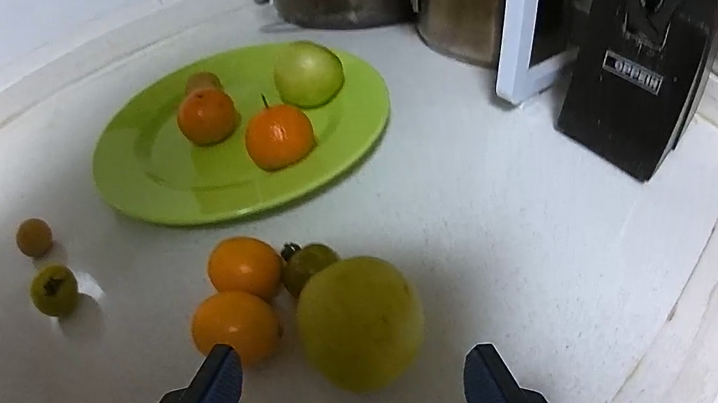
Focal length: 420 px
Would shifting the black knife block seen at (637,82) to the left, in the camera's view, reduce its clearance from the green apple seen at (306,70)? yes
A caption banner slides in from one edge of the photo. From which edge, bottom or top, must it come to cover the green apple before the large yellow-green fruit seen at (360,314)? top
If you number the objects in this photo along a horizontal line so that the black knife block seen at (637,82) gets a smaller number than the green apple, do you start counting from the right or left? right
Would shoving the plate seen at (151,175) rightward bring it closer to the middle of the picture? yes
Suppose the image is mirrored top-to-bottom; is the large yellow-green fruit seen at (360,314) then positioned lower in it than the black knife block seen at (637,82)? no
